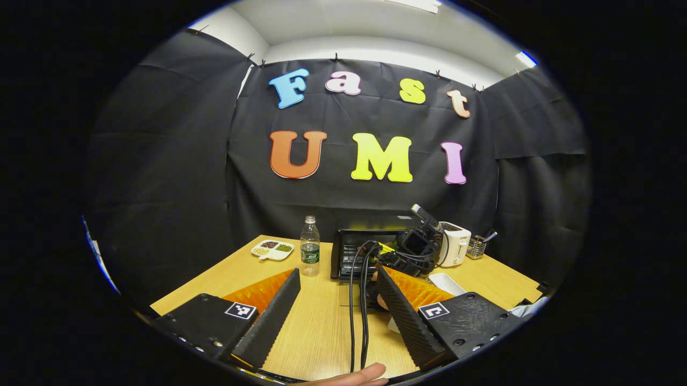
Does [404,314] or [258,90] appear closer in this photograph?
[404,314]

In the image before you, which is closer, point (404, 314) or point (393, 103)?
point (404, 314)

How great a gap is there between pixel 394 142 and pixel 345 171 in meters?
0.330

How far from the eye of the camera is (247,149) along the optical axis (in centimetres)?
79.4

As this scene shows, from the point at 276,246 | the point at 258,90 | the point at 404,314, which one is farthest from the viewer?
the point at 258,90

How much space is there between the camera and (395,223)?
1.696ft

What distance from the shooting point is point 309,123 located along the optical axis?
829 mm

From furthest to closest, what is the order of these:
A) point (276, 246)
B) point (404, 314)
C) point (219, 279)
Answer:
1. point (276, 246)
2. point (219, 279)
3. point (404, 314)

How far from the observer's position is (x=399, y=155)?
861 mm

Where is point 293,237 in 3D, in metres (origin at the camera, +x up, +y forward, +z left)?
(-0.250, 0.865, 0.255)

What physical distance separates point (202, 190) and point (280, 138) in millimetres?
508

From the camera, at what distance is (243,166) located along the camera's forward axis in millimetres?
802

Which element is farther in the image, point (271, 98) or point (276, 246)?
point (271, 98)

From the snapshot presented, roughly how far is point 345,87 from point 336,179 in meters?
0.636

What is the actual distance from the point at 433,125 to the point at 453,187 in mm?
430

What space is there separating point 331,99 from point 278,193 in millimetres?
659

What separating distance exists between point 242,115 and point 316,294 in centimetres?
103.2

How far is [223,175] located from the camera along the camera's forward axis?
29.00 inches

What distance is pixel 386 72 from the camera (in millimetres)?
810

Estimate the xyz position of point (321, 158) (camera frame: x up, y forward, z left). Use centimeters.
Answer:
(21.9, 84.5, 10.1)

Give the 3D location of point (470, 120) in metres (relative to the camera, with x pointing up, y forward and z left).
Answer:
(0.559, 0.771, -0.841)

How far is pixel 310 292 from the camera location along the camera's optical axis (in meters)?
0.387

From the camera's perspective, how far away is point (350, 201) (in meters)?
0.856
